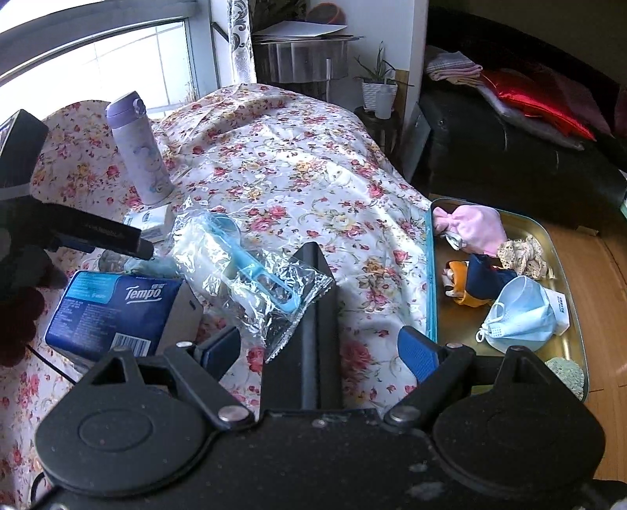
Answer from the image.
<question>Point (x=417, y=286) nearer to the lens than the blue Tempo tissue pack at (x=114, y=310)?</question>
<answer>no</answer>
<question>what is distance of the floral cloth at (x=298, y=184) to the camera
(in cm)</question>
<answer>41.7</answer>
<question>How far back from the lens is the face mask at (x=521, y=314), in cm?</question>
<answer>22.2</answer>
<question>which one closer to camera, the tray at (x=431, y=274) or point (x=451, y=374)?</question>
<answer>point (x=451, y=374)</answer>
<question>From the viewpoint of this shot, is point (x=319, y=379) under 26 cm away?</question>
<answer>yes</answer>
